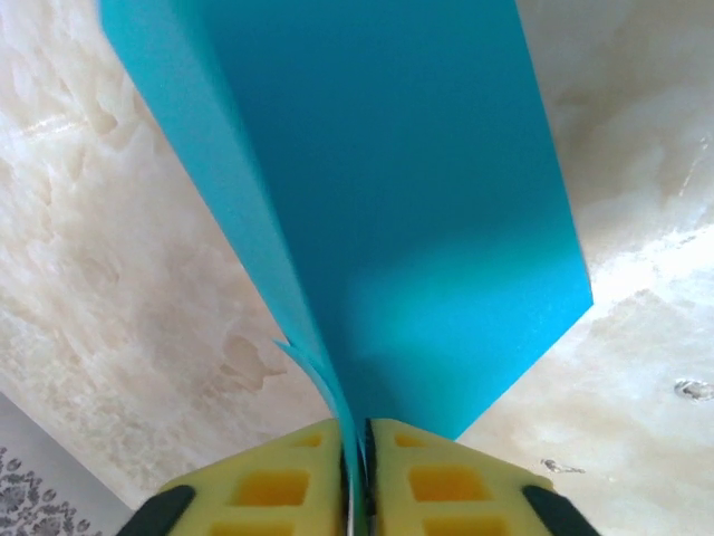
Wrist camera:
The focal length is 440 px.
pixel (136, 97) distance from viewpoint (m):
0.13
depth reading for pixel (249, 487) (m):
0.07
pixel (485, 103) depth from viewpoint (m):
0.08
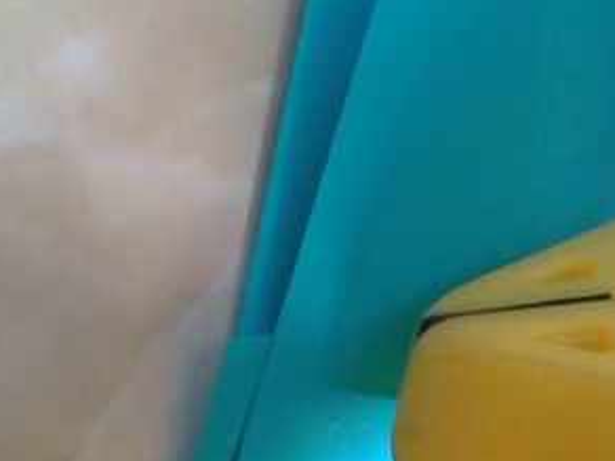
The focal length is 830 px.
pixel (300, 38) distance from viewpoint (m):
0.08
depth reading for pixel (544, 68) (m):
0.09
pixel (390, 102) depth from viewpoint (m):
0.08
